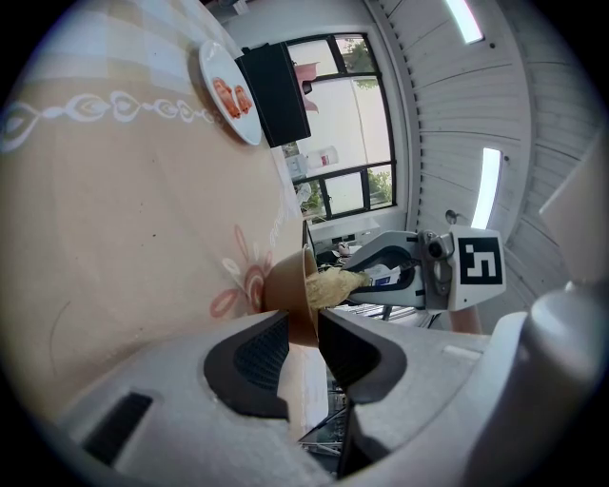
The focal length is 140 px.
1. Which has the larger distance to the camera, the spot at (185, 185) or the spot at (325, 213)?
Probably the spot at (325, 213).
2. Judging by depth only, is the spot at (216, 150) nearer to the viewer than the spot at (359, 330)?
no
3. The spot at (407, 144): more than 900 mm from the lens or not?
yes
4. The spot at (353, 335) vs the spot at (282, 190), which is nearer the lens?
It's the spot at (353, 335).
